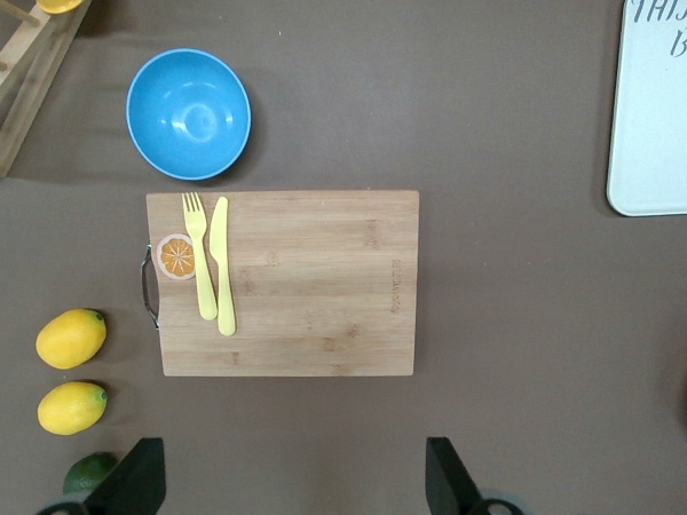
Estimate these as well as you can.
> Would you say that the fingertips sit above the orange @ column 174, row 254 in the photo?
No.
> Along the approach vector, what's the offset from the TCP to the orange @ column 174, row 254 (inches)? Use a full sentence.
Counting only the direction the gripper points, the orange @ column 174, row 254 is ahead of the jaw tips by 15.3 inches.
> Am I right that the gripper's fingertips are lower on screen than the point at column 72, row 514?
No.
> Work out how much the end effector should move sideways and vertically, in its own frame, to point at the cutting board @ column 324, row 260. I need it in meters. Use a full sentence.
The in-plane displacement from the gripper axis to the cutting board @ column 324, row 260 amounts to 0.010 meters to the right and 0.052 meters up.
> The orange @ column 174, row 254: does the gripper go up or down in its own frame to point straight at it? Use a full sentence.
For pointing at the orange @ column 174, row 254, the required vertical shift in the tool frame is up.
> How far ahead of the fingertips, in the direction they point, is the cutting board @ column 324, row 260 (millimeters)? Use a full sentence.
For the fingertips to be even with the cutting board @ column 324, row 260, the arm must advance 390 millimeters.
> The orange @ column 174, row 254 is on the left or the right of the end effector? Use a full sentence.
Relative to my fingers, the orange @ column 174, row 254 is on my left.
